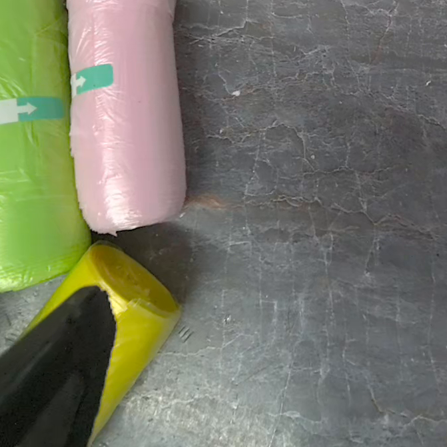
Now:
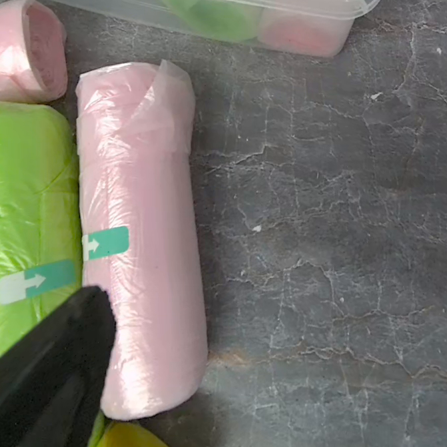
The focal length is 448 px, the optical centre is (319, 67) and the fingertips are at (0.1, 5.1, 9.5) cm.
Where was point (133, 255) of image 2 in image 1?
[117, 89]
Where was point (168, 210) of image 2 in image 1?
[150, 54]
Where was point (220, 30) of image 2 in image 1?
out of view
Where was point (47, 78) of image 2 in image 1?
out of view
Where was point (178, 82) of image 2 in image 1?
out of view
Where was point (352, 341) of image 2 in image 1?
[320, 192]
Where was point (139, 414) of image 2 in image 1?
[121, 225]
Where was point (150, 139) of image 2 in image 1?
out of view
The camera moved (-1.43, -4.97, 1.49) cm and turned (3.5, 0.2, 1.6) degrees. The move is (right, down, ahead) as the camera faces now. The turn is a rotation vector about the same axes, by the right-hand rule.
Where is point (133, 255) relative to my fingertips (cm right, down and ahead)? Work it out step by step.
Same point in image 1: (117, 89)
Lens distortion: small, but non-square pixels can throw off triangulation
Estimated depth ≈ 19.1 cm
Right of the camera ≈ -8.0 cm
Down from the camera ≈ 7.5 cm
Offset = (right, down, depth) - fingertips = (-8.0, 7.5, 19.1) - (0.1, 5.1, 9.5) = (-8.1, 2.4, 9.6) cm
Would the fingertips close on that exact spot? no
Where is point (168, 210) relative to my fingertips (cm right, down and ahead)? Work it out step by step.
Same point in image 1: (150, 54)
Lens distortion: small, but non-square pixels can throw off triangulation
Estimated depth ≈ 20.4 cm
Right of the camera ≈ -6.9 cm
Down from the camera ≈ 6.1 cm
Offset = (right, down, depth) - fingertips = (-6.9, 6.1, 20.4) - (0.1, 5.1, 9.5) = (-7.0, 1.0, 10.9) cm
Would the fingertips close on that exact spot? no
